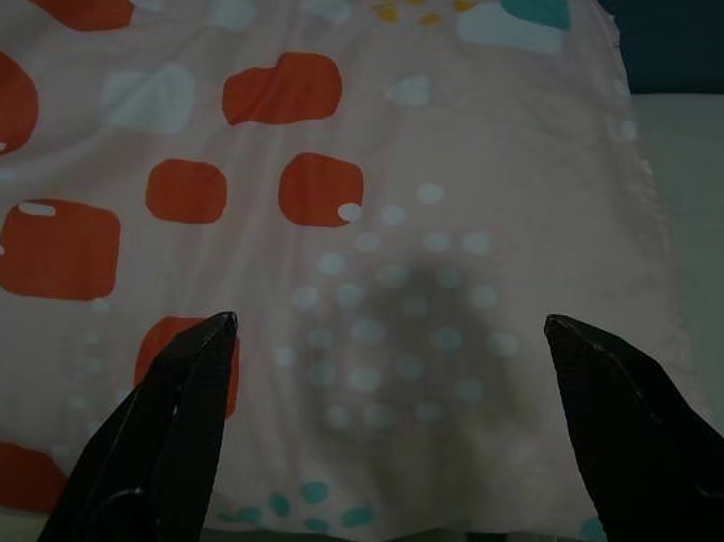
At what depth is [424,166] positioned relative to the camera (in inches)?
12.05

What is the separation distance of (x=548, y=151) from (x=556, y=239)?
0.057 meters

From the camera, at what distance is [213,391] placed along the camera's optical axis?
0.096m

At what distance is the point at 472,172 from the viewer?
305 millimetres

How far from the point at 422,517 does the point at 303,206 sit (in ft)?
0.590

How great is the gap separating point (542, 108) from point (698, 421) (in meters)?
0.286

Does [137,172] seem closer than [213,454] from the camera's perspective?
No

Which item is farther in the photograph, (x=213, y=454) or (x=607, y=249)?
(x=607, y=249)

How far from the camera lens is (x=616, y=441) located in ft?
0.289

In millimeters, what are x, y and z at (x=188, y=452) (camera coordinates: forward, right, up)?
(81, -26, -28)

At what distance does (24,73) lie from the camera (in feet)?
0.976

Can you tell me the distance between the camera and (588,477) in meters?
0.098

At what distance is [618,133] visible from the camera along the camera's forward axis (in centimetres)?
34.3

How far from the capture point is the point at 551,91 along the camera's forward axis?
338 mm

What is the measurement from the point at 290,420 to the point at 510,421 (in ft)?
0.370

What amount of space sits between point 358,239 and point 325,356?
6.6 centimetres

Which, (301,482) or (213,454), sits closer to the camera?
(213,454)

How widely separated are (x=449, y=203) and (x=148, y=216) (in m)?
0.167

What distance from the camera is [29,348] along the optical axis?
0.879ft

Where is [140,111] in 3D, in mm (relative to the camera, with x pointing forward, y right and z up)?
(306, -129, 93)

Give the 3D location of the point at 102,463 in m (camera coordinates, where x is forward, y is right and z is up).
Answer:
(0.070, -0.034, -0.025)
